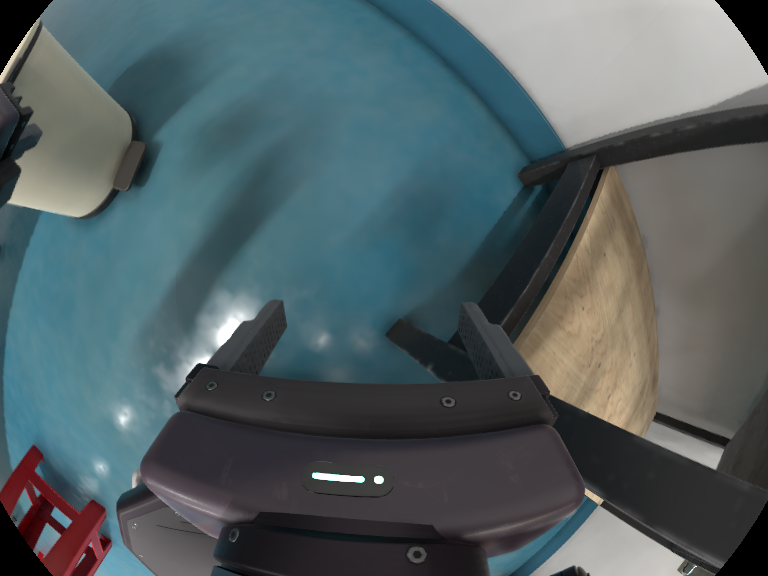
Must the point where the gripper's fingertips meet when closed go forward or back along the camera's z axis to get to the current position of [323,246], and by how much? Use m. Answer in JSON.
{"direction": "forward", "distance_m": 0.281}

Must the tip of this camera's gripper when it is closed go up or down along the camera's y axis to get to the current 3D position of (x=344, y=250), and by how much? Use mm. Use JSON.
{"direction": "up", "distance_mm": 83}

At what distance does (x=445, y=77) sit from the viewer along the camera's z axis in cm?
48.6

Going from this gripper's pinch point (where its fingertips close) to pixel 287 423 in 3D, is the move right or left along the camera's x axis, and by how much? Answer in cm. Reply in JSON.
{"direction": "left", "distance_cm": 1.6}

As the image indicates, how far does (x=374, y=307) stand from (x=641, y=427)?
1224 millimetres

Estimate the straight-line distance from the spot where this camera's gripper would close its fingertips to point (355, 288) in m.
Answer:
0.308

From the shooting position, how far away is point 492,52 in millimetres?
386

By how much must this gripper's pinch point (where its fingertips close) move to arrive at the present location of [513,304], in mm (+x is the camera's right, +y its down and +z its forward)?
(166, 3, 133)

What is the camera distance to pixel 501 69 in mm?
404

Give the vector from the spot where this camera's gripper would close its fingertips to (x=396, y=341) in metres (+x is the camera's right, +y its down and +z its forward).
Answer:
(0.029, 0.072, 0.271)

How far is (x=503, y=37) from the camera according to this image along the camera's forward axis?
334 mm

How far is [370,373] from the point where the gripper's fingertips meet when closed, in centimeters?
35.8

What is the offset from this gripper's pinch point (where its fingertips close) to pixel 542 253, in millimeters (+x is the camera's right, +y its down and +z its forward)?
(224, -64, 151)

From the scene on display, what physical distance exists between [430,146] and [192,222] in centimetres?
48.1

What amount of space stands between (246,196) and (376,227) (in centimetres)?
24.0

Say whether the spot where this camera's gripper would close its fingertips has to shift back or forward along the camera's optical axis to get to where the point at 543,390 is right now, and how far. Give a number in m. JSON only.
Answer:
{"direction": "back", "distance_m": 0.082}

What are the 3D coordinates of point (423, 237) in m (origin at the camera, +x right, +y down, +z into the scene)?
(0.076, -0.097, 0.498)

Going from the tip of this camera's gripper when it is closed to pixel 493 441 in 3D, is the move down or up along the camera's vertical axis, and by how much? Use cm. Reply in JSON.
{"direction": "down", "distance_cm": 1.9}

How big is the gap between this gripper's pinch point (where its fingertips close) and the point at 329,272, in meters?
0.304

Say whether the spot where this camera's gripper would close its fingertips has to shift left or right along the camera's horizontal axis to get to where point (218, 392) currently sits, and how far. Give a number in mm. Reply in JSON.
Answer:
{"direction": "left", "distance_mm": 42}
